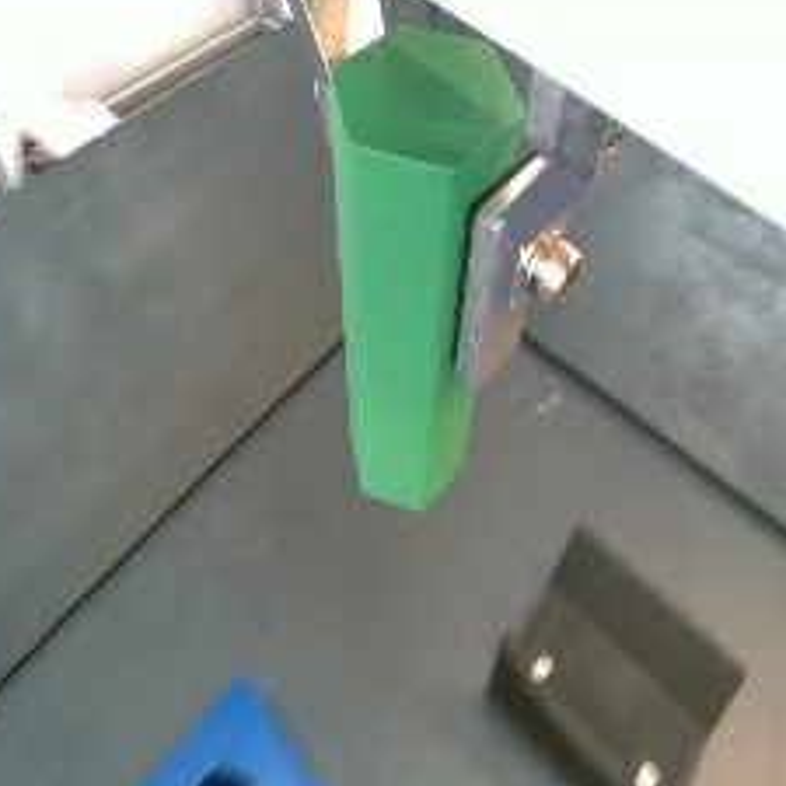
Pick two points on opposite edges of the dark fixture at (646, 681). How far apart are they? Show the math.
Physical size: about 11.0 cm
Edge pixels: (569, 768), (695, 627)
Size in pixels = sqrt((695 - 569)^2 + (768 - 627)^2) = 189 px
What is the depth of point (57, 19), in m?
0.73
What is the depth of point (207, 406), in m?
0.45
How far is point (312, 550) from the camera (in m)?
0.42
